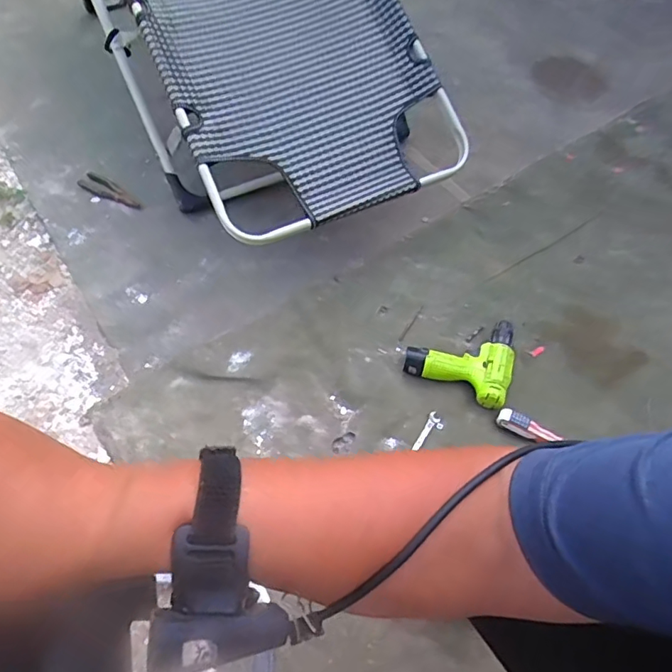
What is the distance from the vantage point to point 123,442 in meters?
0.874

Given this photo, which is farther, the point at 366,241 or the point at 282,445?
the point at 366,241

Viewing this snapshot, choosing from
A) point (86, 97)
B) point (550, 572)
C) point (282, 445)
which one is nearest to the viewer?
point (550, 572)

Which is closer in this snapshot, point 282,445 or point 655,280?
point 282,445

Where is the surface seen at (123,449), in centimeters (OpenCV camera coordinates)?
(-35.6, 19.0, 87.0)

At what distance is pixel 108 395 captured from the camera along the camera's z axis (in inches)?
36.19

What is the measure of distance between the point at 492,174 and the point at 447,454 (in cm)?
105.5

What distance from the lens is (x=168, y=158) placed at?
1.075 metres

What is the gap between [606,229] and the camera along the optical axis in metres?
1.082

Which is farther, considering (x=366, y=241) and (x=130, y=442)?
(x=366, y=241)

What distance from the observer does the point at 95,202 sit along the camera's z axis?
3.776ft

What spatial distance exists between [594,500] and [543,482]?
0.031 metres

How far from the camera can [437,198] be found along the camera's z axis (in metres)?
1.125

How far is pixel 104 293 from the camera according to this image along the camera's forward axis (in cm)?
102.6

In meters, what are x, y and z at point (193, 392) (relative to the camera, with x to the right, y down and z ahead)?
(-0.250, 0.099, 0.914)

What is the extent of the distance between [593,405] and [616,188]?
0.544 m

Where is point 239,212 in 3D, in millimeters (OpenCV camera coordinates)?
(-203, -258, 1089)

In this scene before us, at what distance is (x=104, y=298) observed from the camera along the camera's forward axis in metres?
1.020

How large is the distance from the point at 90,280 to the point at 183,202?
0.249m

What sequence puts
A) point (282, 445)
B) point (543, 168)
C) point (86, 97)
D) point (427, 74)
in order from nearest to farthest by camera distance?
point (282, 445) < point (427, 74) < point (543, 168) < point (86, 97)

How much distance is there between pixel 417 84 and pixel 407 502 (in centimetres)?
93.3

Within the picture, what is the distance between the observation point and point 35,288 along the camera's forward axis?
3.416 ft

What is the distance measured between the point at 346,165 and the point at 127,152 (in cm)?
57.8
